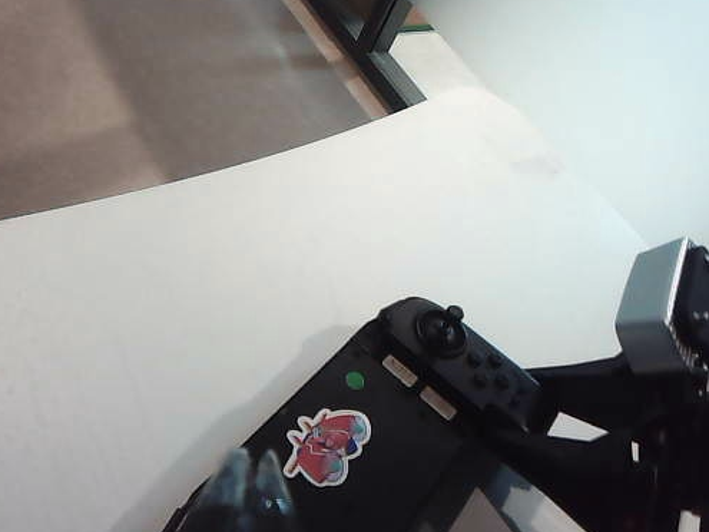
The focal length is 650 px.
**Find the distance between the red sticker seen at (330, 439) and the camera. Answer in millimeters. Answer in JSON.**
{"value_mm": 317}

**Measure the width of the red sticker seen at (330, 439) from the image. Answer in millimeters. Answer in JSON.**
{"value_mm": 35}

